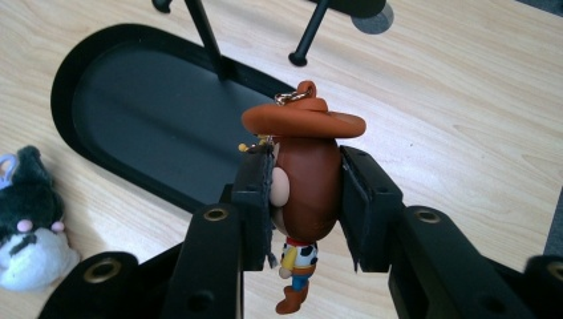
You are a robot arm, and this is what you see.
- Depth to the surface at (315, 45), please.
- 327 millimeters
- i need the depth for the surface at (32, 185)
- 276 millimeters
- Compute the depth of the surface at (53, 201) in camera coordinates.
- 281 millimeters
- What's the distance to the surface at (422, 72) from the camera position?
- 319 millimeters
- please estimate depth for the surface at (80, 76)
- 319 millimeters
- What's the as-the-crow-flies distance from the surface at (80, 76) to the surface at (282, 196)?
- 336 millimeters
